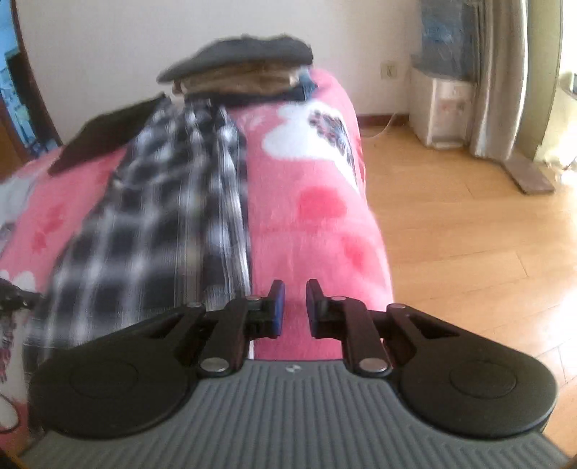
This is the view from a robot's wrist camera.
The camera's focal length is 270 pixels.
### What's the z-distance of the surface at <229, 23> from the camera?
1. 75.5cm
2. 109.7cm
2.

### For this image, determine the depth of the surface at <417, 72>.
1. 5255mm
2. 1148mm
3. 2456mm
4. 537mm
2.

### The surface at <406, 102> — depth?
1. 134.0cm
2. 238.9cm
1.

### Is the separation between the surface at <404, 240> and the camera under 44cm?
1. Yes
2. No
2.

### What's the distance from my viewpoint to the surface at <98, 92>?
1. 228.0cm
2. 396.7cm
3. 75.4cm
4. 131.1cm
4.

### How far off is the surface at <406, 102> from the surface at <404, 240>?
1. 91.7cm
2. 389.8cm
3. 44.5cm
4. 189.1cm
1.

